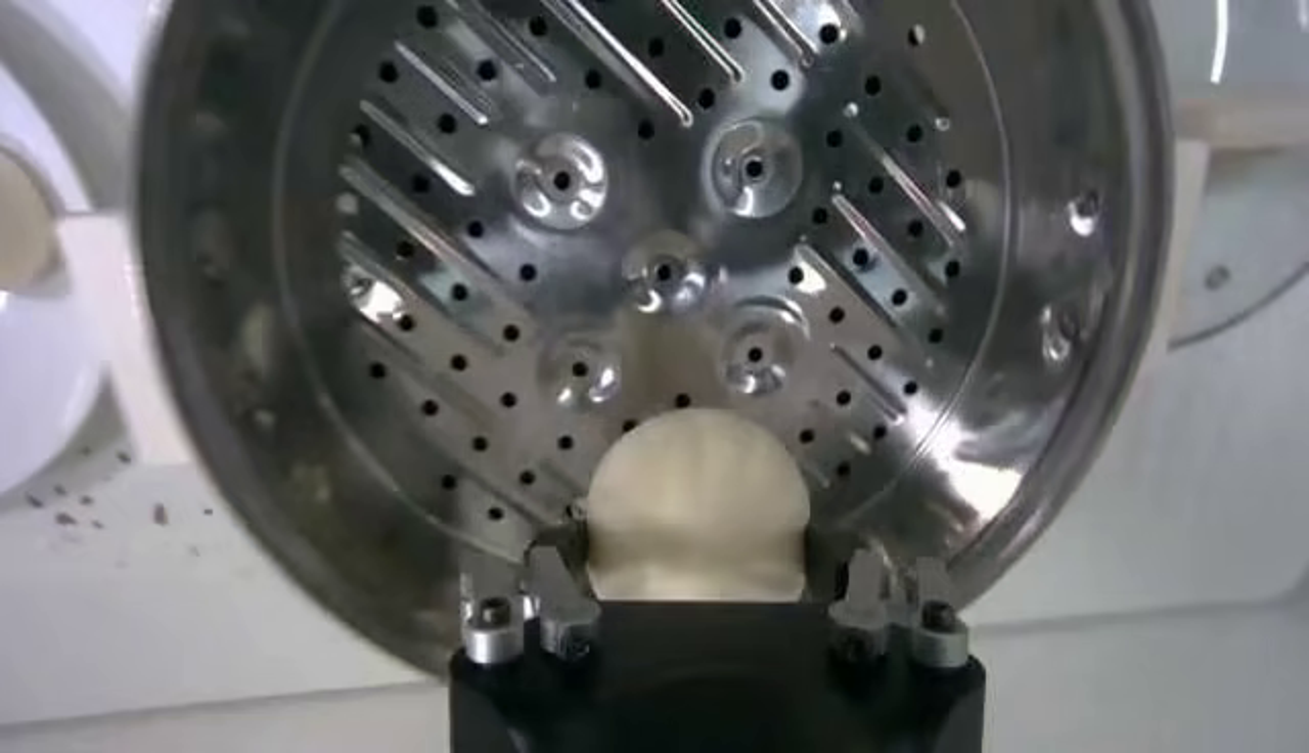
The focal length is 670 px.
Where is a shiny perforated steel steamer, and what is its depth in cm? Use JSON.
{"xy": [528, 224], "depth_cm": 25.4}
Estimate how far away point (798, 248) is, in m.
0.266
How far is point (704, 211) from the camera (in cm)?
25.8
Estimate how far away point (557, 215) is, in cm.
25.4
